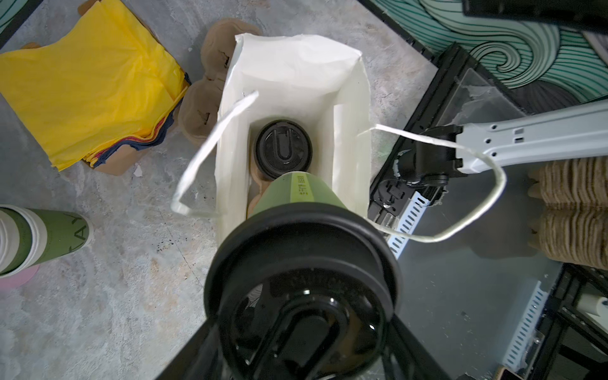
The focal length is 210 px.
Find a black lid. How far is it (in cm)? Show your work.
Position in the image: (283, 147)
Edges: (254, 154), (310, 141)
Size in the image = √((310 - 254)² + (154 - 141)²) = 57 px
Physical size ≈ 8.4 cm
Depth = focal length × physical size / size in the image = 210 × 8.4 / 57 = 30.9 cm
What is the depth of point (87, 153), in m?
0.331
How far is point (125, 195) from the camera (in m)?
0.399
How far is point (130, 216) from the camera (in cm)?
39.8
